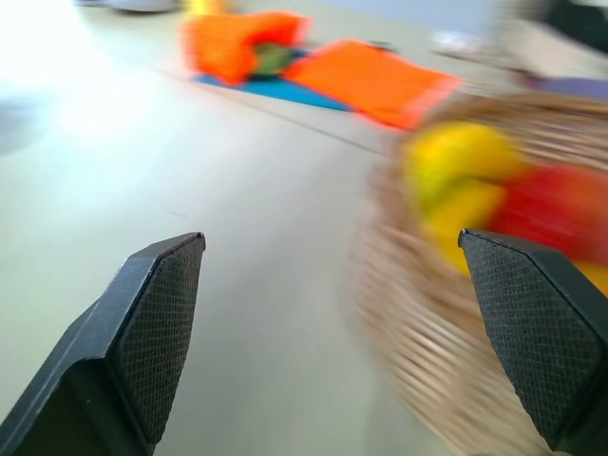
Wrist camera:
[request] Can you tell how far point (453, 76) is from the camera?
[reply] Approximately 49 cm.
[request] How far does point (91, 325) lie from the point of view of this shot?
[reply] It's about 6 cm away.
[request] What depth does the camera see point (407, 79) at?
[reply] About 47 cm from the camera.
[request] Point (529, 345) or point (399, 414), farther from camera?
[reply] Probably point (399, 414).
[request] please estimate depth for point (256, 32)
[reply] 42 cm or so.
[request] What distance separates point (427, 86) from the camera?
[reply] The depth is 46 cm.
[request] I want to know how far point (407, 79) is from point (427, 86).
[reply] ~3 cm
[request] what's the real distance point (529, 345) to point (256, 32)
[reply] Somewhere around 44 cm.
